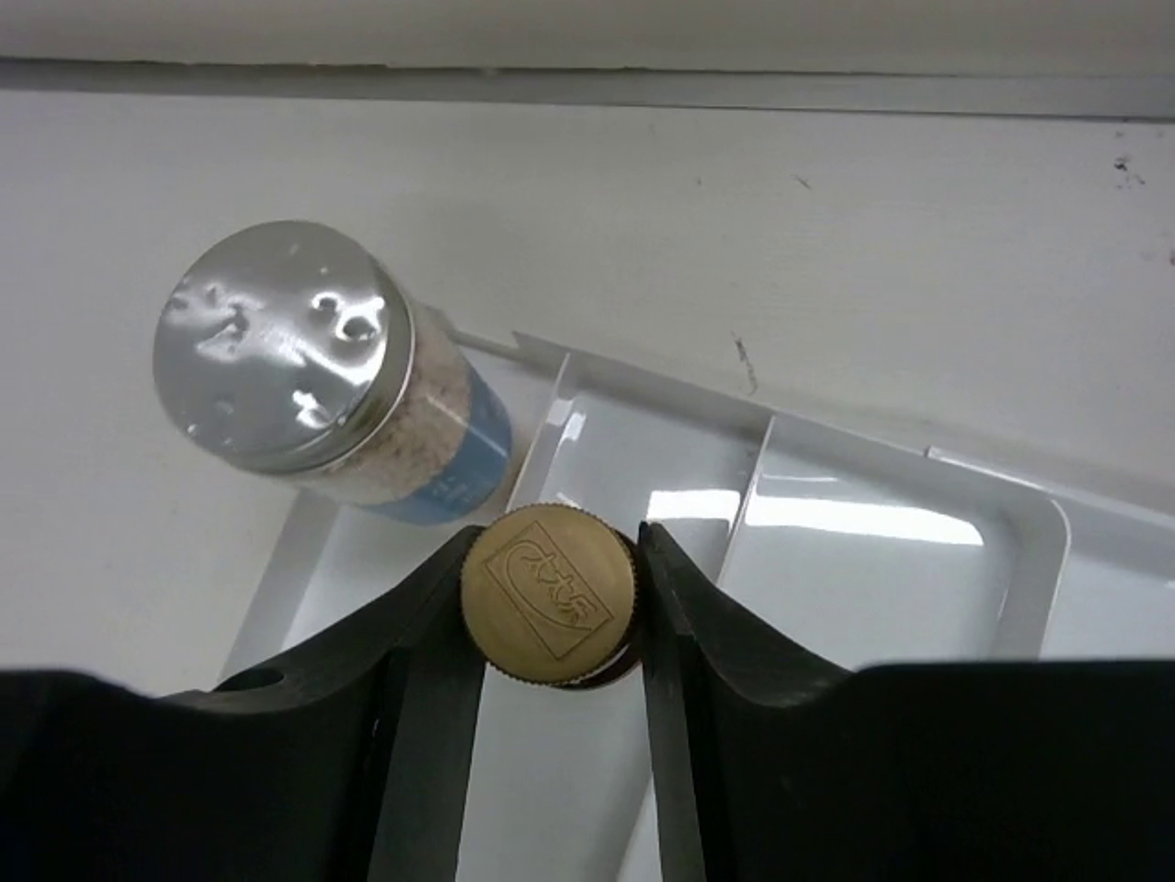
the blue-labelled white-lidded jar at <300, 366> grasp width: 5.2 cm
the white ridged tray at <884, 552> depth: 27.4 cm
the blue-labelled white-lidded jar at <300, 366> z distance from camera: 15.5 cm
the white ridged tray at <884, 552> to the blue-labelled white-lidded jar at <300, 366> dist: 21.7 cm
